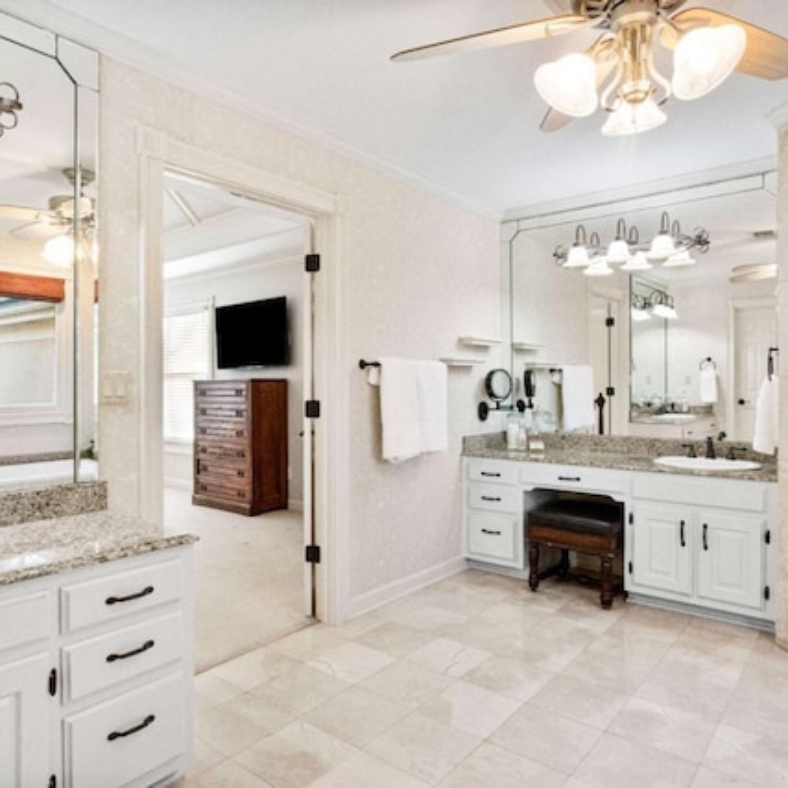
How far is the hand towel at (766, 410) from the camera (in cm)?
301.6
